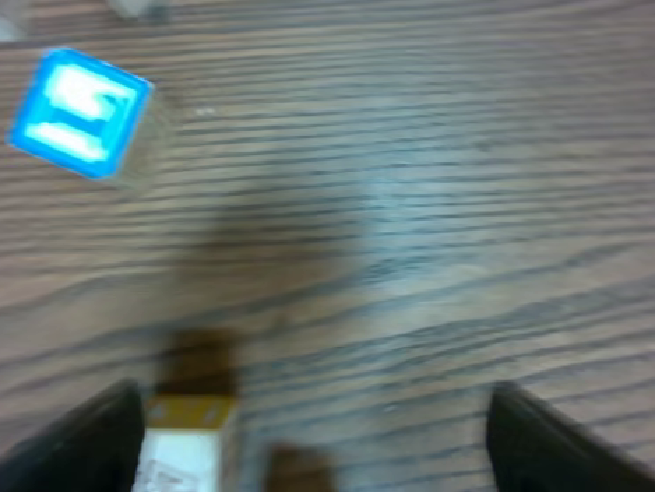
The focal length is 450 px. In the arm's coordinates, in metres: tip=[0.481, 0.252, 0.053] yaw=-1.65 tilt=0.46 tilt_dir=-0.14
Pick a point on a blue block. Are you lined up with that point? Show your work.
Blue block: at (83, 109)
Spot straight below the gripper: (308, 348)
Offset right in the image ≈ -0.062 m
Offset up in the image ≈ 0.070 m
Image right, in the arm's axes = (cos(yaw), sin(yaw)) = (cos(-1.65), sin(-1.65)) = (-0.079, -0.997)
Image up, in the arm's axes = (-sin(yaw), cos(yaw)) = (0.997, -0.079)
Move = offset right × image right + offset up × image up = -0.062 × (-0.079, -0.997) + 0.070 × (0.997, -0.079) = (0.075, 0.056) m
Goal = tip + move = (0.481, 0.252) + (0.075, 0.056) = (0.556, 0.308) m
Length of the move = √(0.075² + 0.056²) = 0.094 m
Lined up (within 0.02 m)? 0.094 ≥ 0.02, so no
